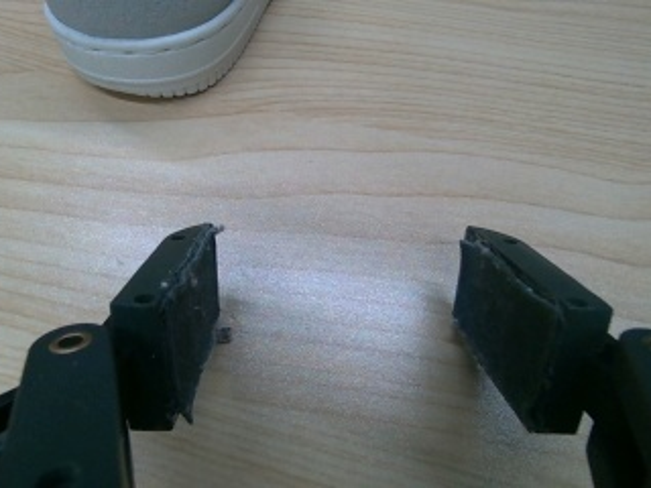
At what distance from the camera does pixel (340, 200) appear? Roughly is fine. about 123 millimeters
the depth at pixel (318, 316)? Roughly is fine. about 107 millimeters
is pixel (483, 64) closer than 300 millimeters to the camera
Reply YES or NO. YES
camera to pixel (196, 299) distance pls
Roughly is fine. about 74 millimeters
